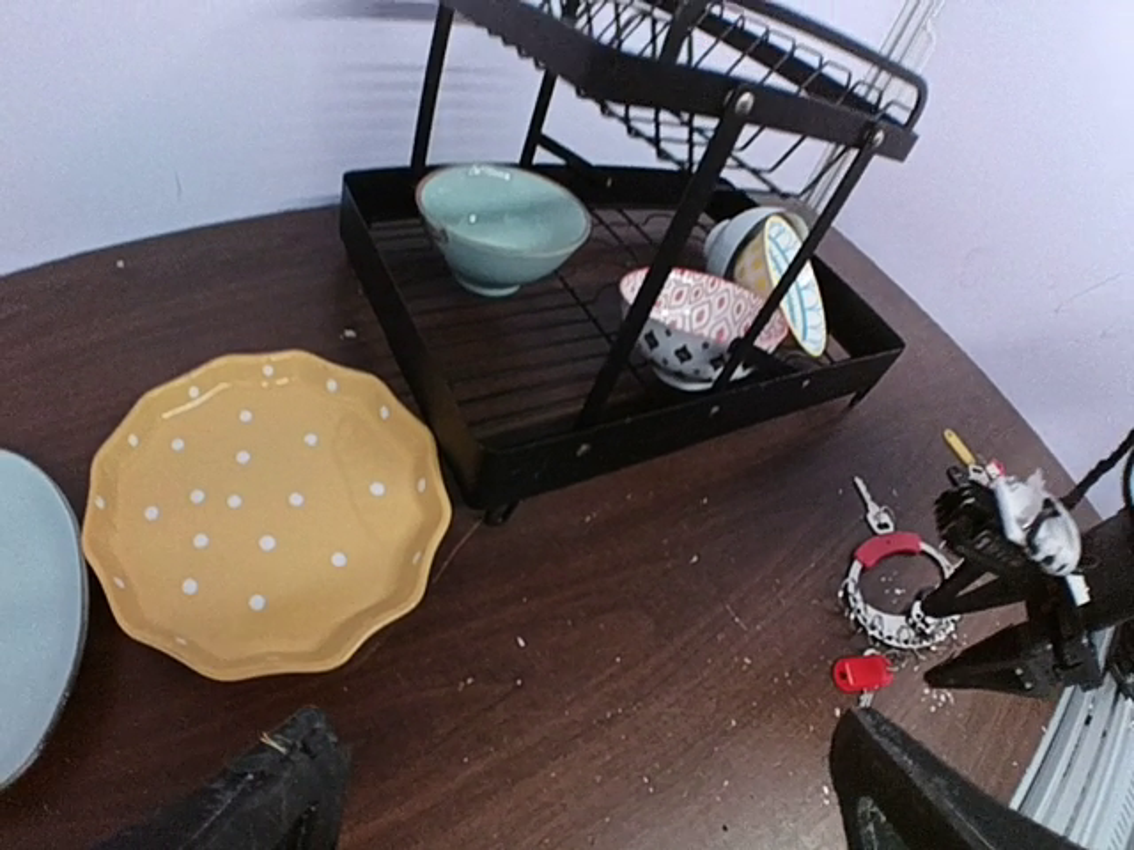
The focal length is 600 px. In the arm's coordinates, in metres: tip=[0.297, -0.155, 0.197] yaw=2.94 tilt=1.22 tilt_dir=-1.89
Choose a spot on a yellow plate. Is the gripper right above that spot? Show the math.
Yellow plate: at (266, 510)
Where the gripper would land: (475, 836)
Gap right in the picture ≈ -0.127 m
Gap up in the picture ≈ 0.137 m
Picture right, in the arm's axes = (cos(yaw), sin(yaw)) = (cos(2.94), sin(2.94)) = (-0.980, 0.200)
Picture up, in the arm's axes = (-sin(yaw), cos(yaw)) = (-0.200, -0.980)
Move = gap right × picture right + gap up × picture up = -0.127 × (-0.980, 0.200) + 0.137 × (-0.200, -0.980) = (0.097, -0.160) m
Target = tip + move = (0.297, -0.155) + (0.097, -0.160) = (0.394, -0.315) m
Length of the move = √(0.097² + (-0.160)²) = 0.187 m
Lined up (within 0.02 m)? 0.187 ≥ 0.02, so no
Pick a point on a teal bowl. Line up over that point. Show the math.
Teal bowl: at (504, 225)
Where the gripper would land: (475, 836)
Gap right in the picture ≈ -0.036 m (measured in the arm's xy plane; from this camera angle, the point appears right of the landing spot)
Gap up in the picture ≈ 0.367 m
Picture right, in the arm's axes = (cos(yaw), sin(yaw)) = (cos(2.94), sin(2.94)) = (-0.980, 0.200)
Picture up, in the arm's axes = (-sin(yaw), cos(yaw)) = (-0.200, -0.980)
Move = gap right × picture right + gap up × picture up = -0.036 × (-0.980, 0.200) + 0.367 × (-0.200, -0.980) = (-0.038, -0.367) m
Target = tip + move = (0.297, -0.155) + (-0.038, -0.367) = (0.259, -0.522) m
Length of the move = √((-0.038)² + (-0.367)²) = 0.369 m
Already lined up (within 0.02 m)? 0.369 ≥ 0.02, so no
